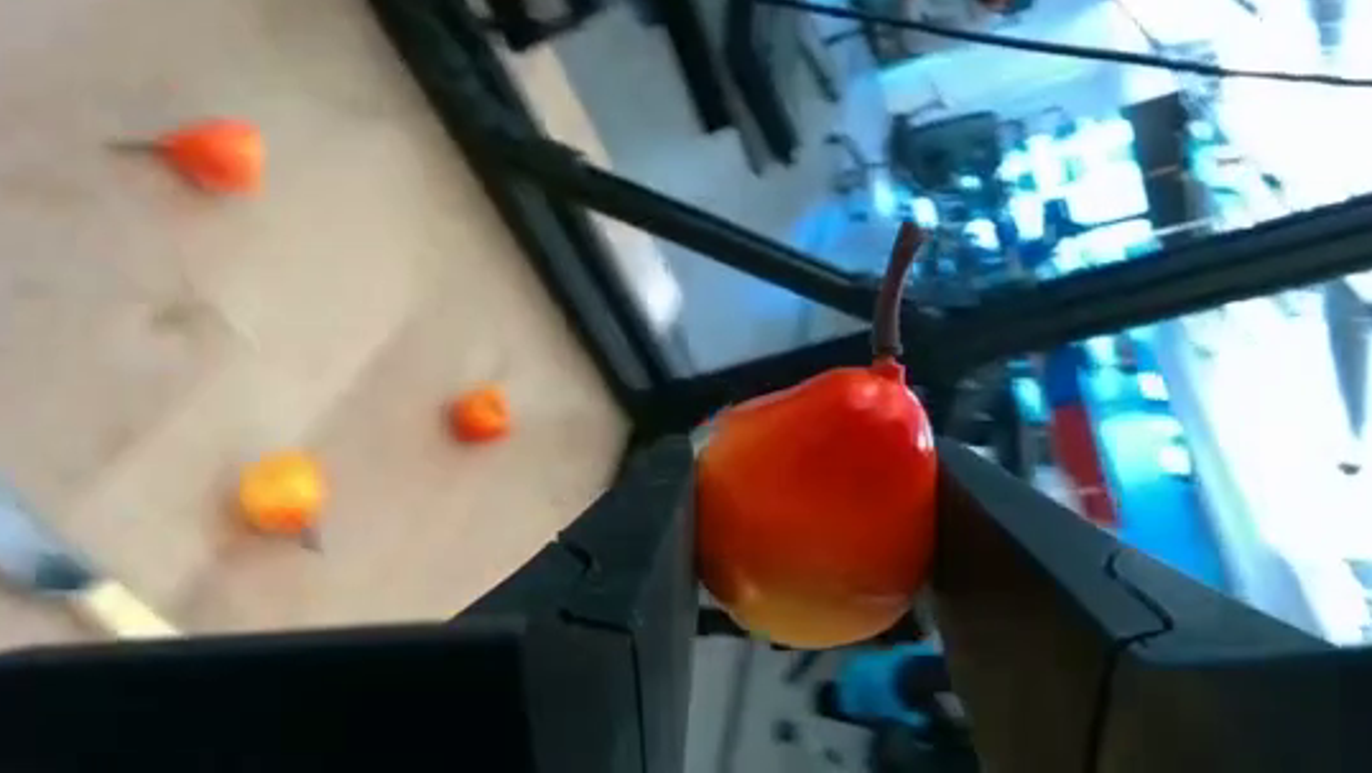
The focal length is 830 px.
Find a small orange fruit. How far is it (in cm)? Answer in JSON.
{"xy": [284, 483], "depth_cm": 30.7}
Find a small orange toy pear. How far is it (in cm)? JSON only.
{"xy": [210, 149], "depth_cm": 32.6}
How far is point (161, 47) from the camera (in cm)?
32.6
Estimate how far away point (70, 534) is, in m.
0.25
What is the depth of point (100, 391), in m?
0.28
